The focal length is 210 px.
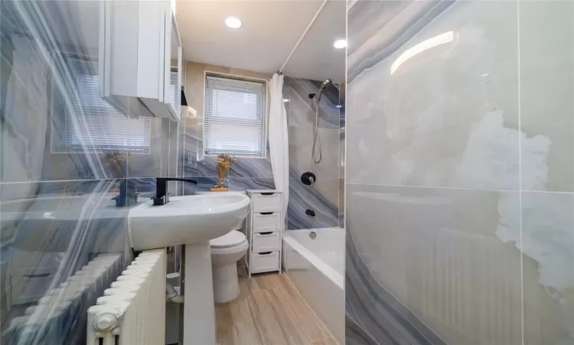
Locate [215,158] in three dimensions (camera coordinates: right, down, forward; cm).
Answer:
(-78, -15, 232)

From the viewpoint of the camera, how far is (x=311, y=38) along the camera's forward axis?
1.85 meters

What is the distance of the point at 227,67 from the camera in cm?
234

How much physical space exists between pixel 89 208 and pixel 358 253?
3.32 ft

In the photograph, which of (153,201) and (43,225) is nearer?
(43,225)

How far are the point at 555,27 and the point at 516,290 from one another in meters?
0.58

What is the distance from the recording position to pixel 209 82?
2.35 m

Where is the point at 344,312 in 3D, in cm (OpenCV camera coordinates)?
(32, 77, 117)

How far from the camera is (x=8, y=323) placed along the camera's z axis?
297 mm

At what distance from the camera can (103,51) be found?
0.69 metres

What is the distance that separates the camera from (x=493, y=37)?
1.76 feet

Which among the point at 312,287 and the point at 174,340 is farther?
the point at 312,287

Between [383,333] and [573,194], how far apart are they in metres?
0.76

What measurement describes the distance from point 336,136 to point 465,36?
2.09 metres

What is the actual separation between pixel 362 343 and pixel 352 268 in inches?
12.5

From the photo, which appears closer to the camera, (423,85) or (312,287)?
(423,85)

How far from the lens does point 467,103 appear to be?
59 cm

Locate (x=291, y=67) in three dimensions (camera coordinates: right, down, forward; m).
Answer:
(0.05, -1.15, 2.33)

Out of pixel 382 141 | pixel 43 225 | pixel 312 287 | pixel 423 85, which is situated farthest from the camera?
pixel 312 287

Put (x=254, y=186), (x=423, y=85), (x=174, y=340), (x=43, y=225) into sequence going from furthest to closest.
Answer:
(x=254, y=186) > (x=174, y=340) > (x=423, y=85) > (x=43, y=225)

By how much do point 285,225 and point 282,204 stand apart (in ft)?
1.15

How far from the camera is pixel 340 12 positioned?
5.09 feet

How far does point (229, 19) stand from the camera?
1621 mm
